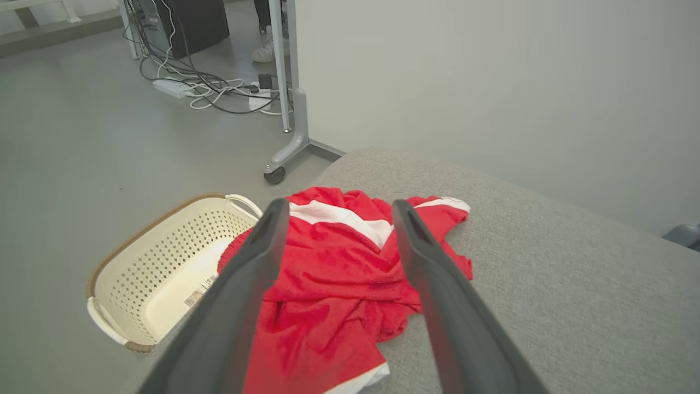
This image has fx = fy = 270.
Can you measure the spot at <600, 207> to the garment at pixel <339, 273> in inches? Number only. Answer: 25.8
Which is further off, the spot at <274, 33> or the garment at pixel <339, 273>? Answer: spot at <274, 33>
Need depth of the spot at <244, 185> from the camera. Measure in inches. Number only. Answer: 33.9
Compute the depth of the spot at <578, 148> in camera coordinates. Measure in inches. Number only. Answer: 20.4
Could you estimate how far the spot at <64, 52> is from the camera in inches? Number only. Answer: 65.5
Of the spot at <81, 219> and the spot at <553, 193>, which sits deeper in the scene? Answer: spot at <81, 219>
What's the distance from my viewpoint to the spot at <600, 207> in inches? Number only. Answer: 22.0
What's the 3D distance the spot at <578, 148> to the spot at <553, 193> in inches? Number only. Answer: 4.7
